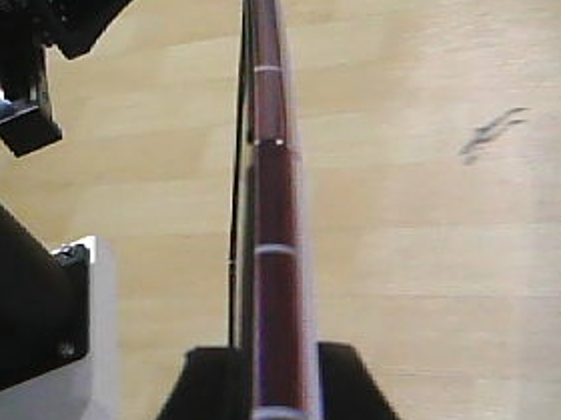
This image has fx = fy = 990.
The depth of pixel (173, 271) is 1.662 m.
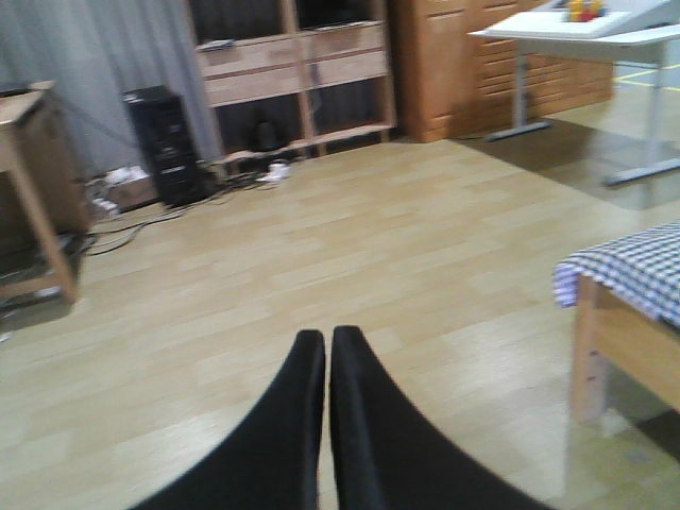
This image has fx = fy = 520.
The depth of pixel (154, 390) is 1.563 m.
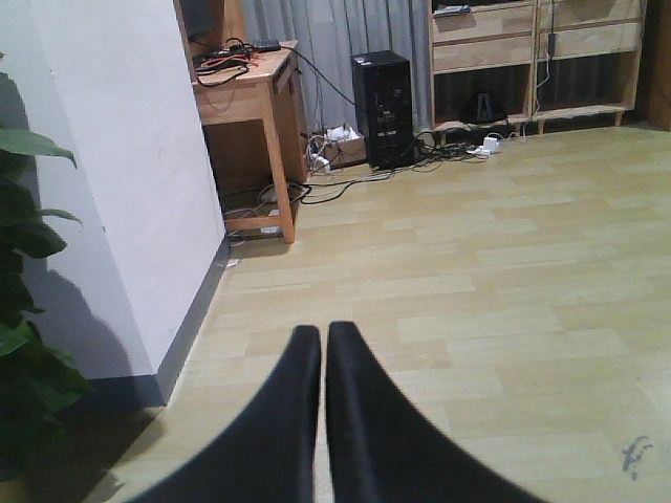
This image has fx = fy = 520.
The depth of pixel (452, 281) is 1.851 m.
